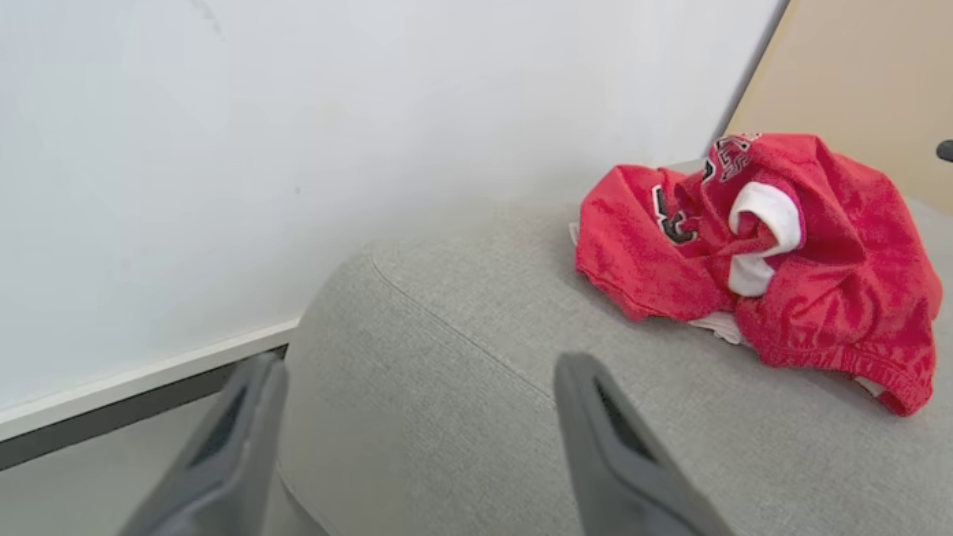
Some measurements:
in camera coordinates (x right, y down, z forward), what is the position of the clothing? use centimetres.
[23.0, -5.5, 42.9]
